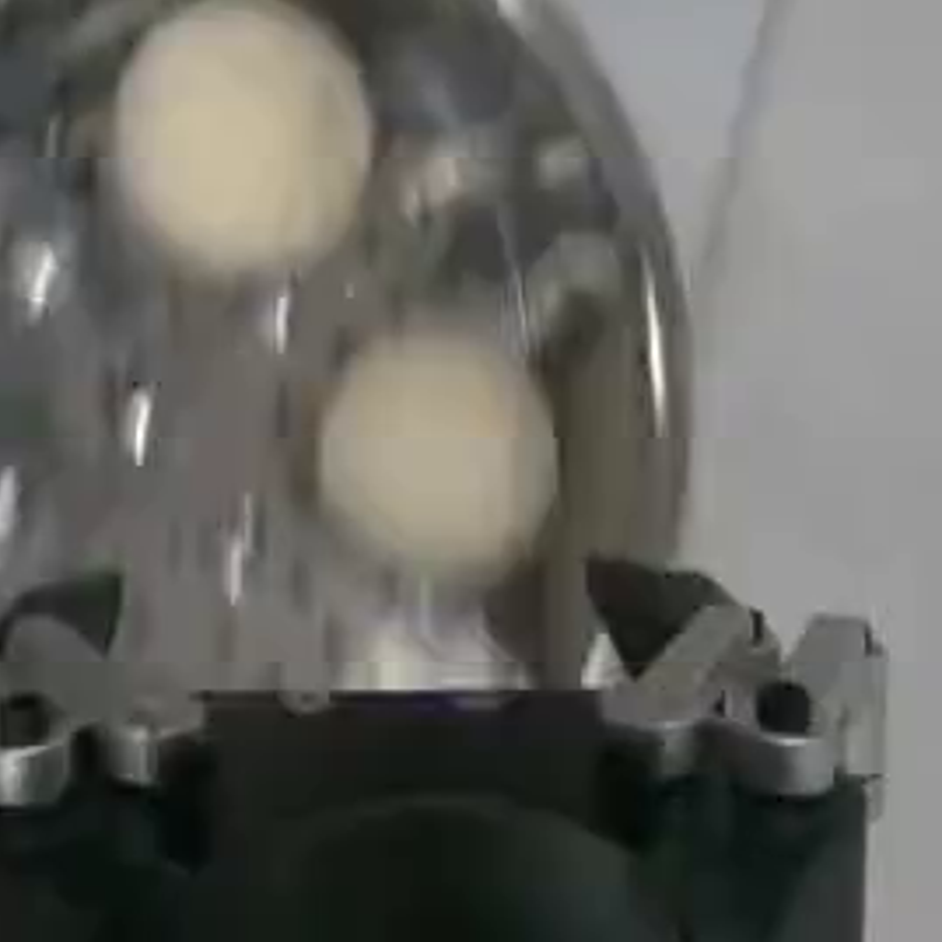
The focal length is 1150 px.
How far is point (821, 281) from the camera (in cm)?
52.6
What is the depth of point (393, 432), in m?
0.326
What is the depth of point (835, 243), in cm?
52.8
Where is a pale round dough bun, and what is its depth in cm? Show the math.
Location: (435, 442)
Edges: (437, 330), (437, 576)
Apparent span = 576 - 330 = 246 px
Physical span: about 7.1 cm
Distance from the camera = focal length * physical span / apparent span = 1150 * 7.1 / 246 = 33.2 cm
